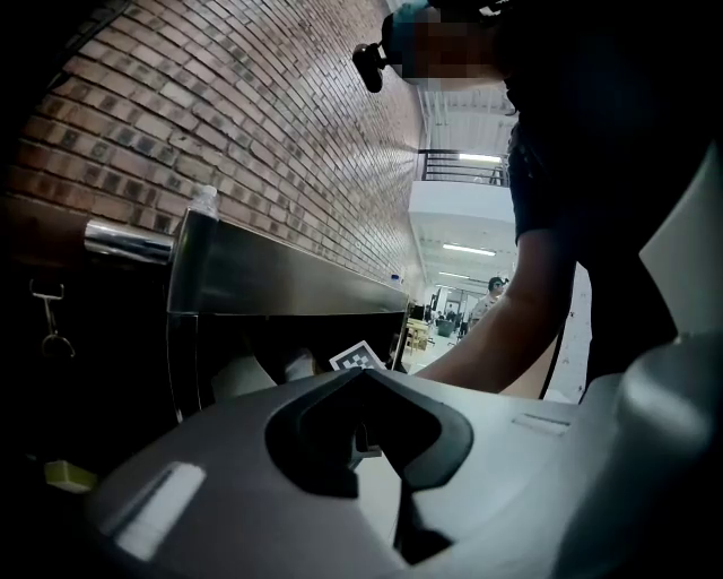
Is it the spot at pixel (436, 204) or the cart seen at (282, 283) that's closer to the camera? Closer: the cart seen at (282, 283)
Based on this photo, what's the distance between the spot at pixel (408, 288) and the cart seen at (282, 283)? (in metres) Around 3.728 m.
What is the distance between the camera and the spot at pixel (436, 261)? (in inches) The camera is 187.2 in from the spot at pixel (436, 261).
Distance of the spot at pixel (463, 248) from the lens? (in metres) Estimated at 3.437 m.
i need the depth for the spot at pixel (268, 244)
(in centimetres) About 15.1 cm.
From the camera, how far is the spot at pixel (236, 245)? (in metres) Maybe 0.124 m.
